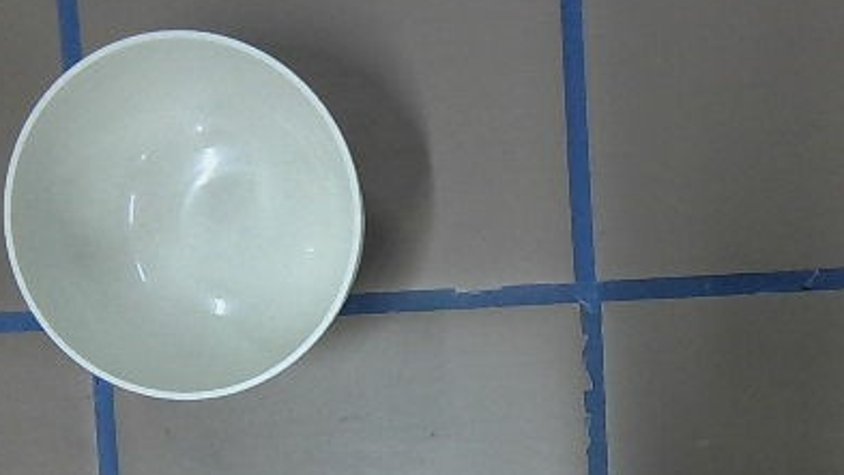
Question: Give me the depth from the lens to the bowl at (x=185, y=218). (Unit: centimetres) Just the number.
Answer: 47.2

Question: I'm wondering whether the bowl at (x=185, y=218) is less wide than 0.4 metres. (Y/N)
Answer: Y.

